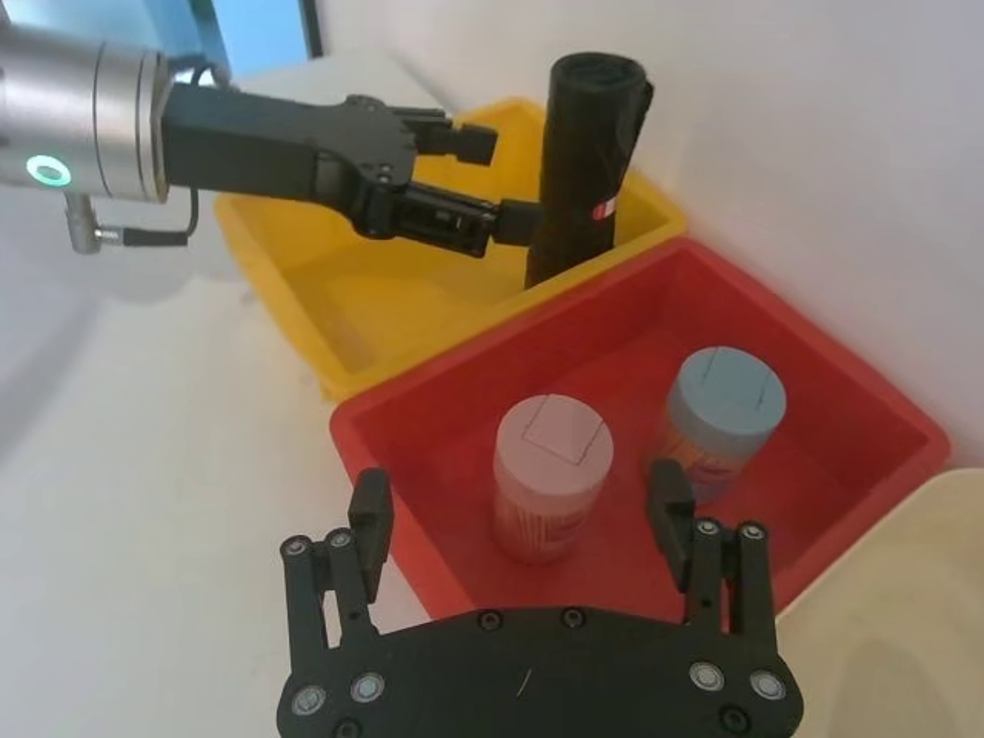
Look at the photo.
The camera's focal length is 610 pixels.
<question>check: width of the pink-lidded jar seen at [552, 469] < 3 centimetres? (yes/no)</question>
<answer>No</answer>
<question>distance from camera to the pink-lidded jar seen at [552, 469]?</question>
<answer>25 centimetres</answer>
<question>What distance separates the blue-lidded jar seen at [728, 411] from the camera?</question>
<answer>27 centimetres</answer>
